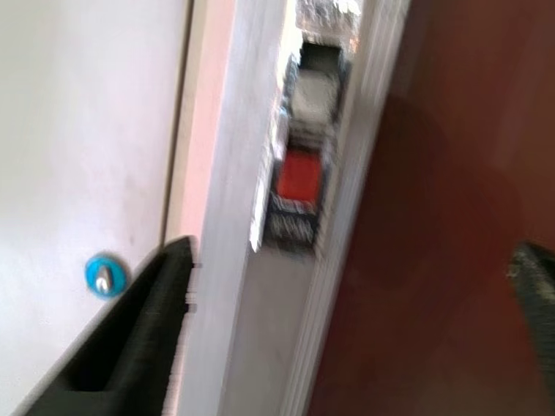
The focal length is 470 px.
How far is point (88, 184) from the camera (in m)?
0.514
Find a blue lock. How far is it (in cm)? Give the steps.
Position in the image: (107, 277)
Opposite edges: (106, 254), (106, 298)
Span in pixels = 298 - 254 = 44 px
Actual span ~ 5.0 cm
Depth = focal length * actual span / span in pixels = 470 * 5.0 / 44 = 53.4 cm
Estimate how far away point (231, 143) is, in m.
0.236
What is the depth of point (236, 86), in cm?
22.2
